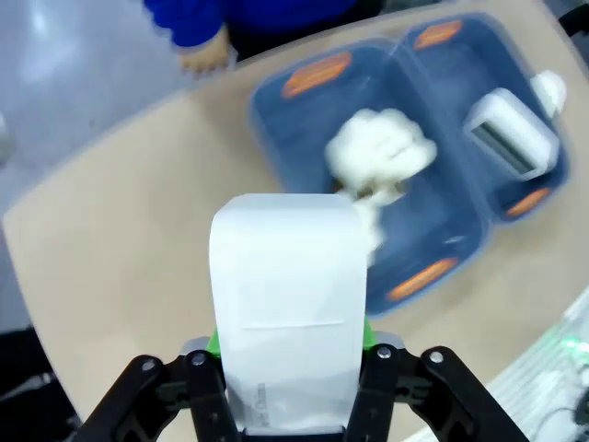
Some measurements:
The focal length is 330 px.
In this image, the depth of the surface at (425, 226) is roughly 43.0 cm.
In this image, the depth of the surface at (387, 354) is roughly 10.3 cm.
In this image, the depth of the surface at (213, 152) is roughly 42.5 cm.
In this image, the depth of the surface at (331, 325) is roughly 9.7 cm.
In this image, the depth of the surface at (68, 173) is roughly 41.1 cm.
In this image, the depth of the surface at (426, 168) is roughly 43.0 cm.
